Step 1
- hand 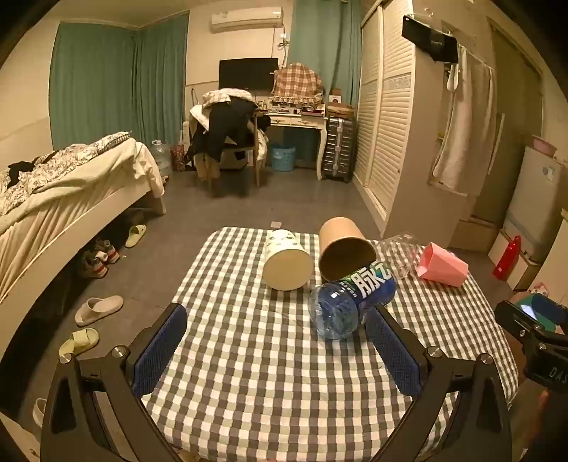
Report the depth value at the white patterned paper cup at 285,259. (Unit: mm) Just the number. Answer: 293
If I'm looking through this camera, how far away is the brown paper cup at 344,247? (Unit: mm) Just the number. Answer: 339
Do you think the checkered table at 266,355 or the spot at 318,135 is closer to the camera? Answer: checkered table at 266,355
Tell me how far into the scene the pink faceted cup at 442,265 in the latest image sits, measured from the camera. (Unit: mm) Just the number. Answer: 307
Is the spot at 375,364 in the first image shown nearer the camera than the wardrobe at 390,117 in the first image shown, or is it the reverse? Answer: spot at 375,364 in the first image shown
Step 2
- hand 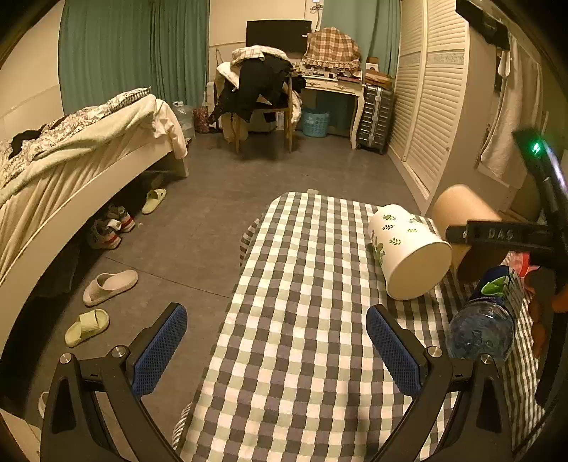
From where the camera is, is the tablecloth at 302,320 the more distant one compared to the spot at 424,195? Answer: no
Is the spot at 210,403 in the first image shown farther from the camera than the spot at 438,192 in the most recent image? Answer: no
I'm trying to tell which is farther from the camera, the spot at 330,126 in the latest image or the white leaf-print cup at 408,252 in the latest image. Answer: spot at 330,126 in the latest image
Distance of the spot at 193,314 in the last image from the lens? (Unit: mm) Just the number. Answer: 706
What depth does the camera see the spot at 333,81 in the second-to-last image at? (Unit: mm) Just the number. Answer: 2021
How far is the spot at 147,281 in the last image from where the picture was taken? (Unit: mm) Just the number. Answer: 785
